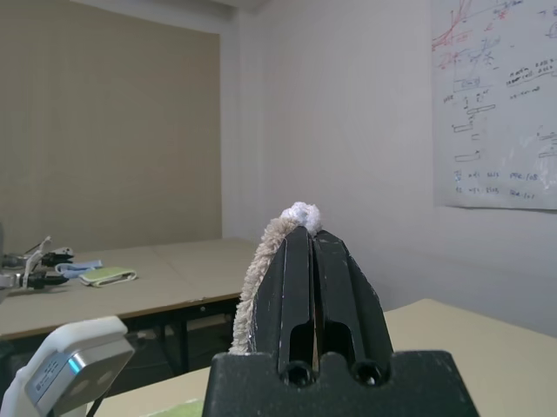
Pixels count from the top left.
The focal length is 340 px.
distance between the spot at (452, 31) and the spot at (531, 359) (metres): 1.13
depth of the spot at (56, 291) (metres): 1.08
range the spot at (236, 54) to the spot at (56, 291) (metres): 2.00
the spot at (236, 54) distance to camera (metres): 2.45
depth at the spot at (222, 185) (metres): 2.40
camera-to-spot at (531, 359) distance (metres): 0.69
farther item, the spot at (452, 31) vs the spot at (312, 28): spot at (312, 28)
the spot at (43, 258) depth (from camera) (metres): 1.23
